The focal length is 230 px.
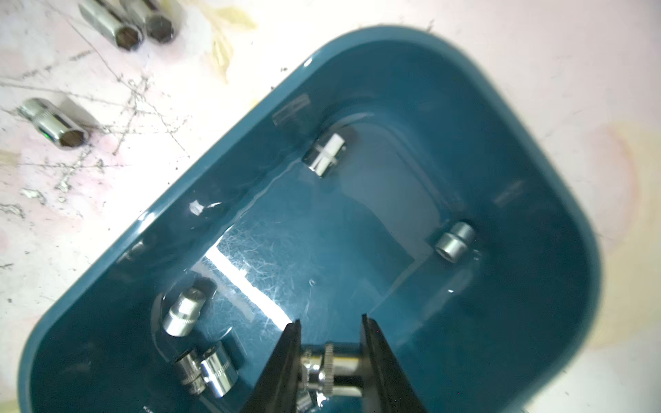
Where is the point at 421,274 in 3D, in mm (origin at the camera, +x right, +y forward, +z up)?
(66, 162, -47)

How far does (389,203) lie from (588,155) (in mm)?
143

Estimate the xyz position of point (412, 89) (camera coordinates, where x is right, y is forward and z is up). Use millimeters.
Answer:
(43, 115, 52)

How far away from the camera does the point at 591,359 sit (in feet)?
0.56

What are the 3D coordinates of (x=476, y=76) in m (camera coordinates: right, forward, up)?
(0.059, 0.092, 0.046)

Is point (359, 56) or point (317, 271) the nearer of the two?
point (359, 56)

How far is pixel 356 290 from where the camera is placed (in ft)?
0.54

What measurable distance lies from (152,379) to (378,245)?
0.563 feet

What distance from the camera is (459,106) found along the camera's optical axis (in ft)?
0.34

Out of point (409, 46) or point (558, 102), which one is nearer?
point (409, 46)

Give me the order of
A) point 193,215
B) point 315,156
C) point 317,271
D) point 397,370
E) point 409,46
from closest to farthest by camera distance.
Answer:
point 397,370 → point 409,46 → point 193,215 → point 315,156 → point 317,271

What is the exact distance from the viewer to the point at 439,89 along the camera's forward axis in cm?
10.5

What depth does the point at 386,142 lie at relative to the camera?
0.15m

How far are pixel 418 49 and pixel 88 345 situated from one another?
20.6 centimetres

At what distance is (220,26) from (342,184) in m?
0.13

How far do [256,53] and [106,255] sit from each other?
0.14 meters

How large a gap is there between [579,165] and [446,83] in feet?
0.46

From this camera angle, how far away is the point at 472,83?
0.09 metres

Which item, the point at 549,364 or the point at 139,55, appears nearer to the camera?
the point at 549,364

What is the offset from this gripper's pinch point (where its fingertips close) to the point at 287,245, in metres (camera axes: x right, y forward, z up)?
(-0.028, 0.065, 0.023)

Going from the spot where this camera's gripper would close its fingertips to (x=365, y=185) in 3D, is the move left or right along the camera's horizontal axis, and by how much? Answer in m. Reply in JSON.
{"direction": "right", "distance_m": 0.025}

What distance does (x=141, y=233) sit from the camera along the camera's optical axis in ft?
0.31

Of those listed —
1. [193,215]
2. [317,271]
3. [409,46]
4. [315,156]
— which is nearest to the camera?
[409,46]

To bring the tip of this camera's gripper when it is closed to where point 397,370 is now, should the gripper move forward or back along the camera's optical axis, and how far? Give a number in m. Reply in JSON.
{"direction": "back", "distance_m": 0.028}

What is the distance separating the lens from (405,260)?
16.2 cm

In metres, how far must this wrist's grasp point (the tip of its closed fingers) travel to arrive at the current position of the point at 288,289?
0.07

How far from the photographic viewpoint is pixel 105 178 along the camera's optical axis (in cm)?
16.0
